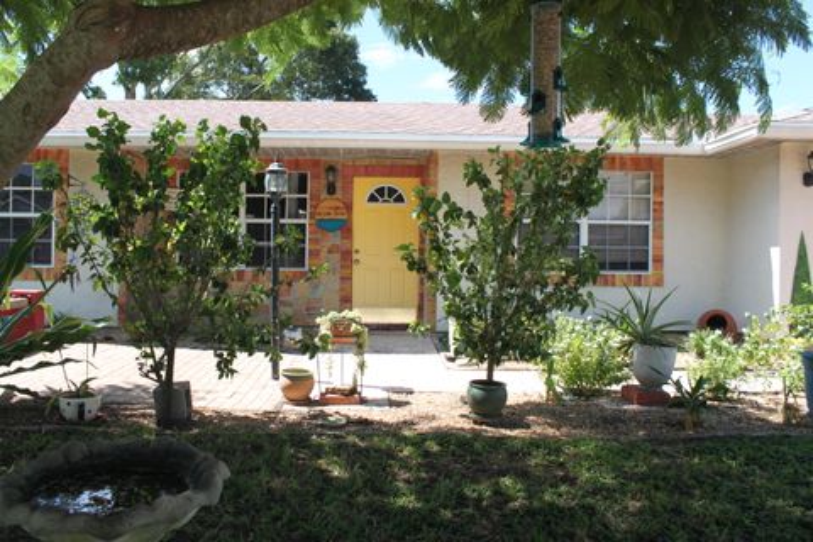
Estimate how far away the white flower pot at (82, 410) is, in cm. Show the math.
Edges: (59, 410), (100, 407)
Actual span ≈ 33.4 cm
Span in the image = √((100 − 59)² + (410 − 407)²) = 41 px
Focal length ≈ 810 px
Depth = focal length × actual span ÷ span in the image = 810 × 33.4 ÷ 41 = 659.9 cm
